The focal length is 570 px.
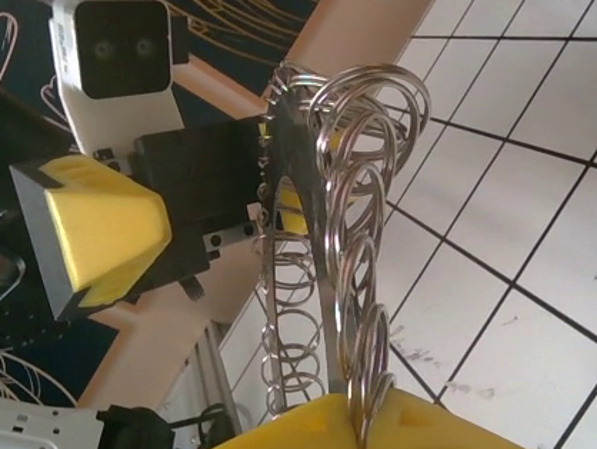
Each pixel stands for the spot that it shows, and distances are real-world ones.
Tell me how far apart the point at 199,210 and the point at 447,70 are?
428mm

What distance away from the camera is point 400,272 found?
1.683 ft

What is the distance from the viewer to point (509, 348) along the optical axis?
366 millimetres

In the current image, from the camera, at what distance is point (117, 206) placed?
0.608 ft

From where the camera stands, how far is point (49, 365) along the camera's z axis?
840 mm

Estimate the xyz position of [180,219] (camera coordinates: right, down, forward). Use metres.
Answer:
(-0.054, -0.002, 0.269)

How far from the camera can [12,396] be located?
81.3 cm

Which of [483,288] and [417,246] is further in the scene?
[417,246]

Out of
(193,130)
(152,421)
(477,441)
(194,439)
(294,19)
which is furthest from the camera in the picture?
(294,19)

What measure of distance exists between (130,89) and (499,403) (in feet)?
0.93

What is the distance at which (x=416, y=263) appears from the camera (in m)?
0.50

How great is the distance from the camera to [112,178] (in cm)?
20.1

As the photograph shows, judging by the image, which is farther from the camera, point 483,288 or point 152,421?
point 152,421

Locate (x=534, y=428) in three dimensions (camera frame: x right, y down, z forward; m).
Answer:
(0.140, 0.121, 0.323)

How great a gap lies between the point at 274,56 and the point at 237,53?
5.0 centimetres

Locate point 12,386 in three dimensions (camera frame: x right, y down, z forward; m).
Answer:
(-0.393, 0.223, 0.814)

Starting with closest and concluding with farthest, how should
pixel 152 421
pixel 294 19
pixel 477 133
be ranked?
1. pixel 477 133
2. pixel 152 421
3. pixel 294 19

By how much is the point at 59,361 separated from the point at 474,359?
2.158 feet

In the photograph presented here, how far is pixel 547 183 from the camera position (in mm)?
402

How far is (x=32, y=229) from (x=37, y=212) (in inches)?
0.46

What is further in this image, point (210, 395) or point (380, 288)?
point (210, 395)

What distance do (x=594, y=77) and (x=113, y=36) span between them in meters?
0.35

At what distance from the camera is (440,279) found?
458 millimetres
